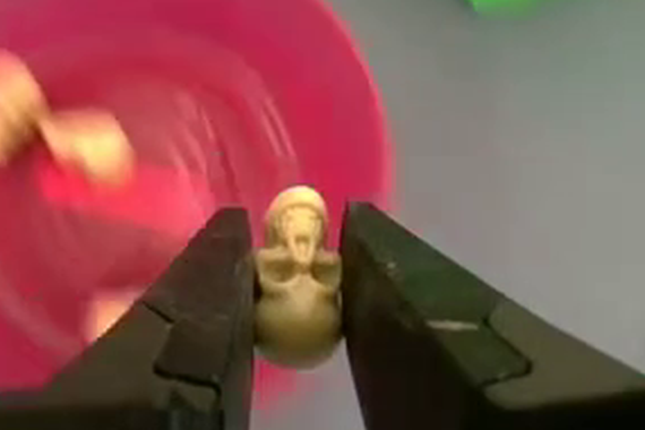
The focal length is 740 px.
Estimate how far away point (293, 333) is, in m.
0.10
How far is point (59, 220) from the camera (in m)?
0.20
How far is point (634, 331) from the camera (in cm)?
20.6
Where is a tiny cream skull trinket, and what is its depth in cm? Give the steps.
Location: (297, 268)
Endpoints: (298, 186), (298, 367)
Size in pixels = 367 - 186 = 181 px
True size ≈ 2.5 cm
Depth = focal length × true size / size in pixels = 740 × 2.5 / 181 = 10.2 cm
